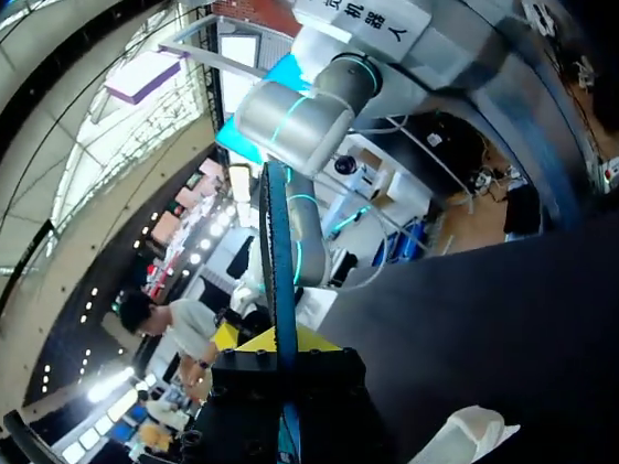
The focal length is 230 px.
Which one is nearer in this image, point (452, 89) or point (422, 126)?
point (452, 89)

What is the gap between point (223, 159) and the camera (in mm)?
6114

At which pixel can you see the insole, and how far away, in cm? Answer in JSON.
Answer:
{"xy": [278, 244], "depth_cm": 8.5}

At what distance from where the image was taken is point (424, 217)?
6.582ft

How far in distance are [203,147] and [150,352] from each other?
6.229 m

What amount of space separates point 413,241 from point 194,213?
588.3 centimetres

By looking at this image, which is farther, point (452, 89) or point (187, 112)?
point (187, 112)

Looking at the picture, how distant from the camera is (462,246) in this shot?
145.4 cm

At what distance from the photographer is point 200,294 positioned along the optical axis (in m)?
5.703

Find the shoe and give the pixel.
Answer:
(460, 442)

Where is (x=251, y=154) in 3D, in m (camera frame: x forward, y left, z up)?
(1.333, 0.349, 0.471)

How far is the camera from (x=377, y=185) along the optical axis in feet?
6.996

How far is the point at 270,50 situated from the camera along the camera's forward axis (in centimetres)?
210.8

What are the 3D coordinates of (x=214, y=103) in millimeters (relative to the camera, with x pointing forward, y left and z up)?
(4436, 2111, 2980)

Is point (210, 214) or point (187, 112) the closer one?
point (187, 112)

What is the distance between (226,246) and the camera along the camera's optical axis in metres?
6.120

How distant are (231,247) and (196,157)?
2817mm

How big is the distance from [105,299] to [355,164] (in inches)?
288.77

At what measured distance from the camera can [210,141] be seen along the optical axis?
5.975 m
